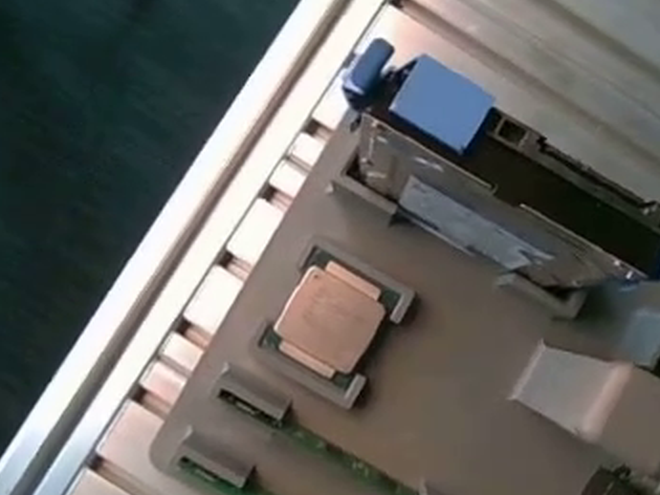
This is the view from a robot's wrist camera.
Measured from the camera, the hard drive @ (515, 186) is 226 mm away.
Measured from the camera, the gray holder @ (446, 375) is 368 mm away.
Measured from the camera, the CPU @ (333, 318) is 359 mm away.
Measured from the camera, the point at (207, 117) is 1268 mm away.
